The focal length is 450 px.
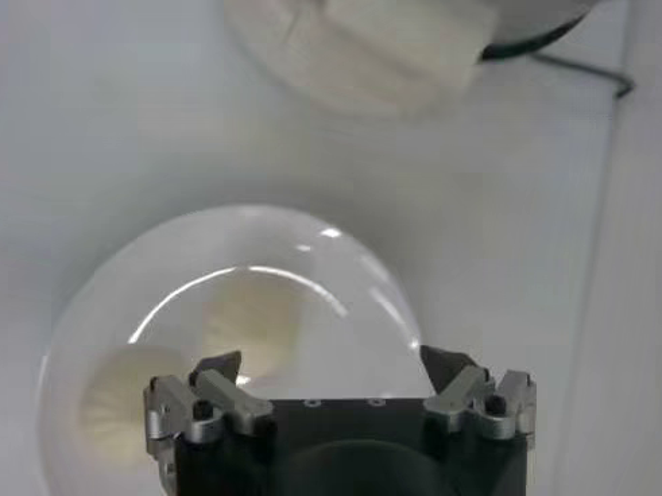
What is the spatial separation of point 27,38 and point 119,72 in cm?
6.7

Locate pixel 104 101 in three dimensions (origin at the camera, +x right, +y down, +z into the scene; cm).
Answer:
(-17.7, -11.4, 34.0)

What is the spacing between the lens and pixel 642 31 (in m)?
0.51

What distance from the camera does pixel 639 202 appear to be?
469 mm

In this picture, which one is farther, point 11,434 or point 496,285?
point 496,285

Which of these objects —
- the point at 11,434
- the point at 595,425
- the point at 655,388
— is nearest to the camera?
the point at 11,434

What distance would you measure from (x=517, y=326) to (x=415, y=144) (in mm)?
211

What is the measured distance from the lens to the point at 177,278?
0.35 metres

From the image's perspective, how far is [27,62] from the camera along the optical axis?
1.062 ft

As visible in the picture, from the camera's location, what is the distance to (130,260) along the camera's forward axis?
32.5 centimetres

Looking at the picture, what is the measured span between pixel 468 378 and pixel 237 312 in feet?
0.76

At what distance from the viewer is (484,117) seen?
451 mm

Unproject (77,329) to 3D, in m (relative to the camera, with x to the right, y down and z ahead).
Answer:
(-0.187, 0.060, 0.317)

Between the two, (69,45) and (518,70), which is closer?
(69,45)

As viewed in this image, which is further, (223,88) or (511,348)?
(511,348)

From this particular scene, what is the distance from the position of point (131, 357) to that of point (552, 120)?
46.7cm

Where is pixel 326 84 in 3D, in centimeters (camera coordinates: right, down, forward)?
(-0.4, -13.1, 35.9)

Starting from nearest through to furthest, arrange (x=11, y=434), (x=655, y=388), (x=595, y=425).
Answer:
(x=11, y=434) → (x=655, y=388) → (x=595, y=425)

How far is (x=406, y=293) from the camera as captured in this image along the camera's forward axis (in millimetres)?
419

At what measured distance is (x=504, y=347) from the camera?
0.45 metres

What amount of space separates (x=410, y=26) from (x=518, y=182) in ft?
0.99

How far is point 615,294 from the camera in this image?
1.543 ft

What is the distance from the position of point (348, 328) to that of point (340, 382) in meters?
0.05
